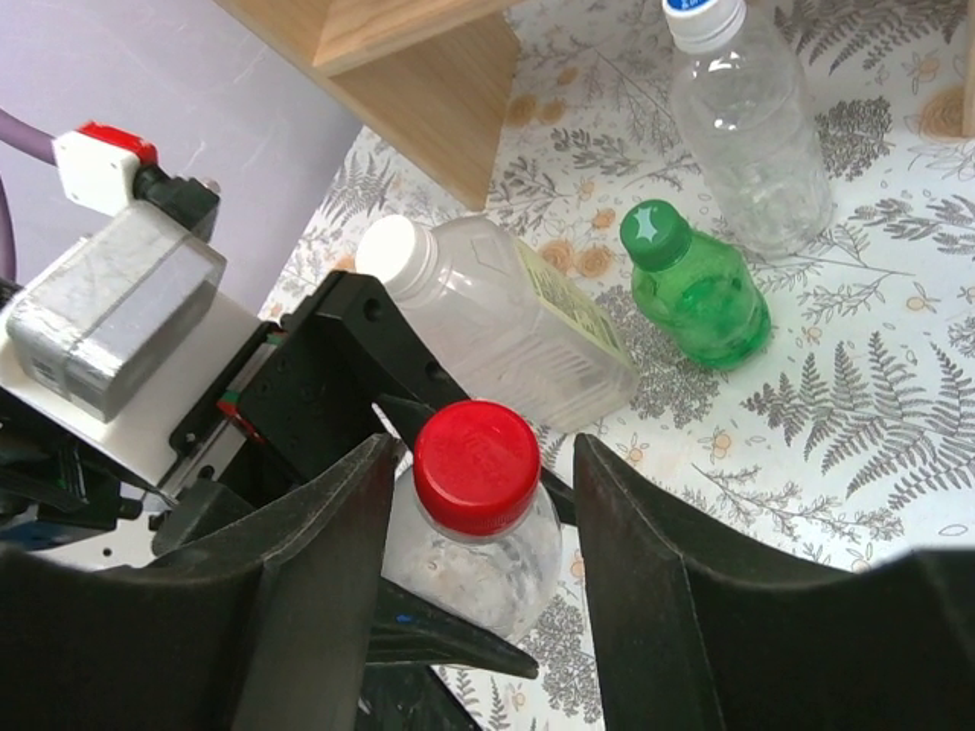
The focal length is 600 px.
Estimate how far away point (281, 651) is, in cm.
6.9
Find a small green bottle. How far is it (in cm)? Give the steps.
Position in the image: (695, 288)
Opposite edges: (655, 322), (729, 245)
Size in pixels = sqrt((729 - 655)^2 + (322 - 245)^2) = 107 px
Physical size: about 5.7 cm
Depth = focal length * physical size / size in pixels = 600 * 5.7 / 107 = 32.0 cm
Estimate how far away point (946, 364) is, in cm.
33.9
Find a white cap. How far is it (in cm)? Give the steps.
Position in the image: (703, 23)
Opposite edges: (669, 26), (741, 26)
Size in pixels = 741 - 669 = 72 px
Physical size: about 3.1 cm
Depth = focal length * physical size / size in pixels = 600 * 3.1 / 72 = 25.8 cm
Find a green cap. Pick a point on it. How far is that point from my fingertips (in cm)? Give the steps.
Where the fingertips would meet: at (482, 449), depth: about 14.9 cm
Green cap: at (655, 232), depth: about 28.5 cm
Forward = object depth - fingertip depth = 28.5 - 14.9 = 13.6 cm
Right of the fingertips: about 8.2 cm
Down from the fingertips: about -8.6 cm
Straight-line distance = sqrt(forward^2 + right^2 + down^2) = sqrt(13.6^2 + 8.2^2 + (-8.6)^2) = 18.1 cm
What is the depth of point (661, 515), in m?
0.093
